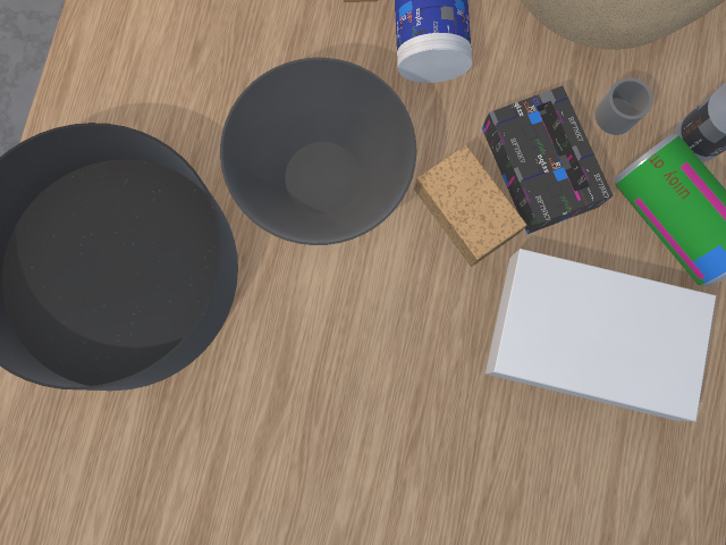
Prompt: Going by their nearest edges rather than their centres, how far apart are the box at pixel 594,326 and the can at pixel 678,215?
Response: 0.3 inches.

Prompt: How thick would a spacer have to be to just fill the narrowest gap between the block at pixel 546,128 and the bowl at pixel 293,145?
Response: 3.4 inches.

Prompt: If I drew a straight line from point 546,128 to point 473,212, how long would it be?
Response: 3.9 inches.

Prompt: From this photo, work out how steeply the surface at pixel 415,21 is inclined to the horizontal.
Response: 33°.

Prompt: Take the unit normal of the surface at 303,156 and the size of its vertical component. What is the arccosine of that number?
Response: 1°.

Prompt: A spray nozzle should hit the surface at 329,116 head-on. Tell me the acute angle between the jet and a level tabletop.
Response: 35°.

